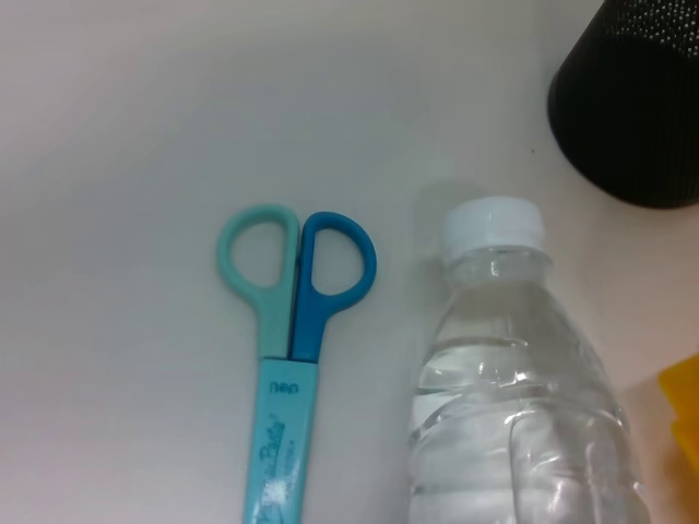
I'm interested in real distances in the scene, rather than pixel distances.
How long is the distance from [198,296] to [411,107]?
11.2 centimetres

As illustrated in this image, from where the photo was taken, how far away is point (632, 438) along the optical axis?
0.219 meters

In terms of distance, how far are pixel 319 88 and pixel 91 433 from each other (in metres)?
0.147

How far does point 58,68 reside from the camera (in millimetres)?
241

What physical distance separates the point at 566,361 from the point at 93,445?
135 millimetres

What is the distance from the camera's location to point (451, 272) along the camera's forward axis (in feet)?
0.659

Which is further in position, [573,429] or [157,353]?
[157,353]

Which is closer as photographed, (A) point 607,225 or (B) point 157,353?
(B) point 157,353

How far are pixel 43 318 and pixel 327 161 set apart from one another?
108mm

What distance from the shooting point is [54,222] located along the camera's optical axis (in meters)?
0.217

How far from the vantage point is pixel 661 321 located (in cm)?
23.9

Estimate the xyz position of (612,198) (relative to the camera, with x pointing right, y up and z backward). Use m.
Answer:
(0.099, 0.025, -0.258)

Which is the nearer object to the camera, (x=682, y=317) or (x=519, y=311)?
(x=519, y=311)

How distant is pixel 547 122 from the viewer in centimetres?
26.8

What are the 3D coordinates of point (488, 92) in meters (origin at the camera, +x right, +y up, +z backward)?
(0.053, 0.070, -0.270)

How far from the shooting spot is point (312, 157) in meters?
0.243

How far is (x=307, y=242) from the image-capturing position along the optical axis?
8.80 inches
